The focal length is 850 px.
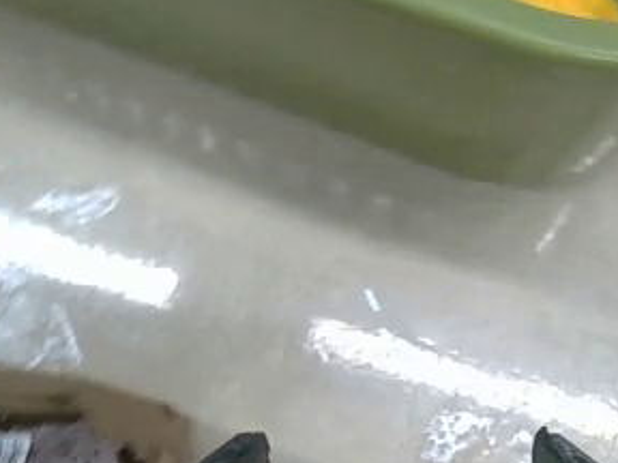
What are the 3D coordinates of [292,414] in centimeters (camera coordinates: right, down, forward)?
(-0.6, 6.8, 31.2)

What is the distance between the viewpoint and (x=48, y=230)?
335 mm

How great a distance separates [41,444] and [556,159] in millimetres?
199

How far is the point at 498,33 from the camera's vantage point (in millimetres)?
163

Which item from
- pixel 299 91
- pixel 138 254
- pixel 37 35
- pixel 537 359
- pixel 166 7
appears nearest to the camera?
pixel 166 7

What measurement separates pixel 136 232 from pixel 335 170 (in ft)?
0.26

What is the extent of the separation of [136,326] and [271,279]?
0.176ft

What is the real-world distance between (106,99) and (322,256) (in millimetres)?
104

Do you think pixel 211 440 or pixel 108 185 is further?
pixel 108 185

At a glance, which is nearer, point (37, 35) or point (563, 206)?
point (563, 206)

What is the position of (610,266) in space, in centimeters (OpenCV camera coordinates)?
(11.6, 1.3, 31.6)

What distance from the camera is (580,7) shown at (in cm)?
25.7

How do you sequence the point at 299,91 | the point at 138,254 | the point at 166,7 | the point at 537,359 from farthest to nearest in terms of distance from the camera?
the point at 138,254 > the point at 537,359 > the point at 299,91 > the point at 166,7

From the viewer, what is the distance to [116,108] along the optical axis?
13.56 inches

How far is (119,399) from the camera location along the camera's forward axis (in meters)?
0.31

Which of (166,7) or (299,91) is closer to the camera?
(166,7)

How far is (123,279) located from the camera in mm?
329

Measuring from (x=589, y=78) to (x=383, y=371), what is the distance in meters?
0.17

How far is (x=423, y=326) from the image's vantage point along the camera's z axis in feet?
1.04

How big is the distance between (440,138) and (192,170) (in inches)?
4.29

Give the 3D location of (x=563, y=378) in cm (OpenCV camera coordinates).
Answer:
(9.6, 5.5, 30.8)

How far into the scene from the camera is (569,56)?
0.528 ft

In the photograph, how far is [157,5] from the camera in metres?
0.26
